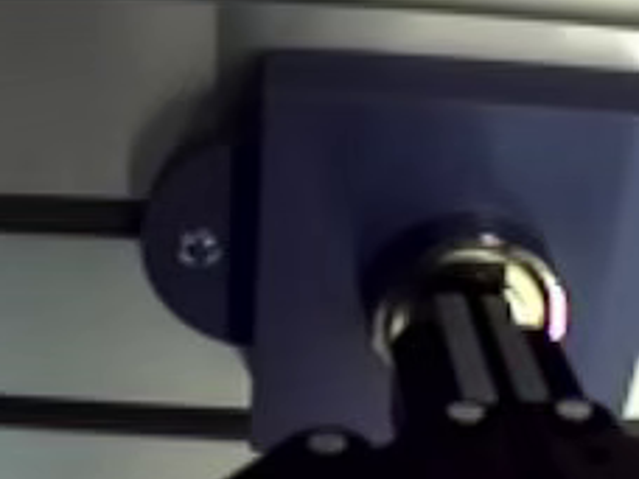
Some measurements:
Distance of the dark blue housing near <458, 147> from the lens?

181 mm

Range to the metal bearing near <472, 245>?

183 mm

In this picture, how far from the camera is pixel <489, 43>?

197 mm

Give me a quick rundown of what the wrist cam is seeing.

A dark blue block with a rounded tab on its left side sits on a pale surface crossed by dark grooves. The black gripper fingers come in from the bottom and are at a shiny metal ring on the block. The image is fairly blurry.

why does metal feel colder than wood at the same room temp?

Metal conducts heat away from your skin faster than wood does.

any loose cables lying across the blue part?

No, none visible.

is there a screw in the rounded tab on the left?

Yes, there's a screw head showing in the tab.

